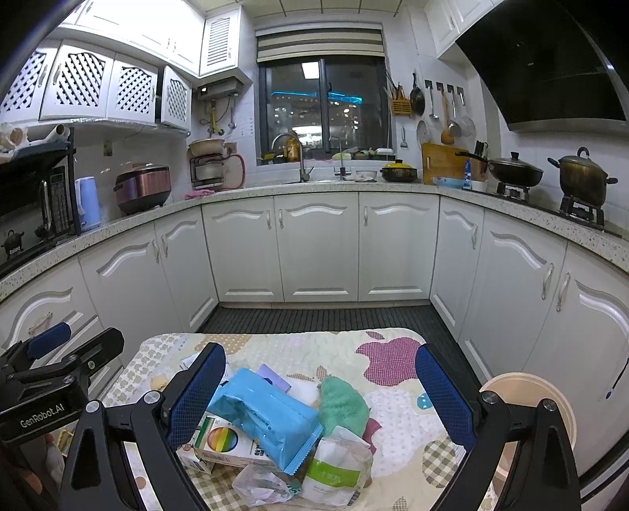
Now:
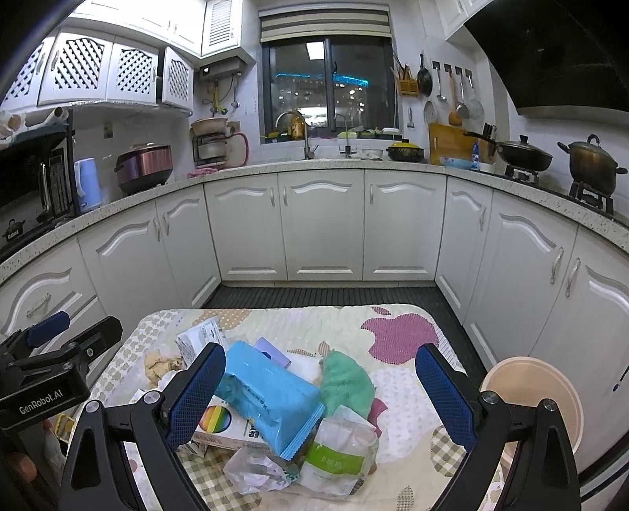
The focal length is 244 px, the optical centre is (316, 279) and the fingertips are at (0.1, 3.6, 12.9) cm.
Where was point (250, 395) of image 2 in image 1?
[256, 418]
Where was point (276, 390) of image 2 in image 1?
[279, 413]
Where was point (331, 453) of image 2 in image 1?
[330, 468]
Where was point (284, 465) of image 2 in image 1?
[287, 480]
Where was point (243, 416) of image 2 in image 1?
[249, 436]
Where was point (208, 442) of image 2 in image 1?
[217, 460]
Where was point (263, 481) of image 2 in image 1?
[269, 494]
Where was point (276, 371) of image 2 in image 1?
[278, 395]
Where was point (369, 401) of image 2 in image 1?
[364, 421]
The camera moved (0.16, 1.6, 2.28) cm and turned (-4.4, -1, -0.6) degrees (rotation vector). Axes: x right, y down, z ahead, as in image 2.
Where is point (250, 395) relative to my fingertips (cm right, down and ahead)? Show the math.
Same point in image 1: (256, 418)
Lens distortion: too large to triangulate
Depth by eye ≈ 18.5 cm
Right of the camera ≈ -5.6 cm
Down from the camera ≈ 9.8 cm
Offset = (right, down, depth) − fingertips = (-5.6, 9.8, 18.5) − (0.1, 3.6, 12.9) = (-5.7, 6.2, 5.6) cm
Between the fingers? no
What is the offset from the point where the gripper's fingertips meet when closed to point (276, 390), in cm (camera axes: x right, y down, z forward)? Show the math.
Same point in image 1: (279, 413)
Lens distortion: too large to triangulate
Depth by eye ≈ 19.5 cm
Right of the camera ≈ -3.5 cm
Down from the camera ≈ 9.6 cm
Offset = (right, down, depth) − fingertips = (-3.5, 9.6, 19.5) − (0.1, 3.6, 12.9) = (-3.6, 6.0, 6.6) cm
Between the fingers? no
